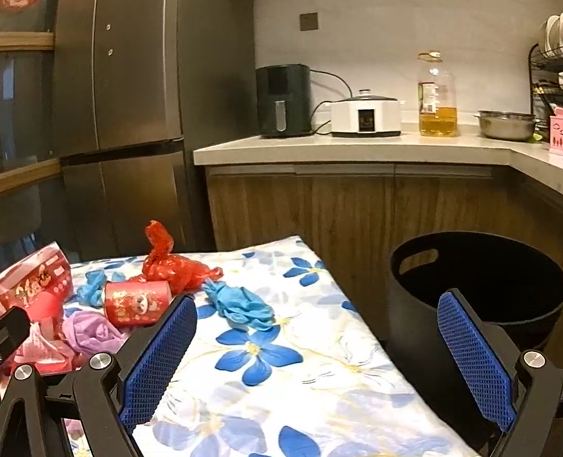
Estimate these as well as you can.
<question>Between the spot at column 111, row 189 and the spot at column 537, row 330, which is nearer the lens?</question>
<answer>the spot at column 537, row 330</answer>
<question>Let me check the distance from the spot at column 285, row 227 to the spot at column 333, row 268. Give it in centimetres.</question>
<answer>20.2 cm</answer>
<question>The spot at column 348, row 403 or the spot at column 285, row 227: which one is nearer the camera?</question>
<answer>the spot at column 348, row 403</answer>
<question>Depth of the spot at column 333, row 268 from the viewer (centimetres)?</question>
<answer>99.0 cm</answer>
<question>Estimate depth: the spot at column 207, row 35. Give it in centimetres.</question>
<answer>95.8 cm</answer>
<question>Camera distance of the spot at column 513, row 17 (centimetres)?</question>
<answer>87.3 cm</answer>
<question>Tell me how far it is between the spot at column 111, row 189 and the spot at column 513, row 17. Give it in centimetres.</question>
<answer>184.7 cm</answer>
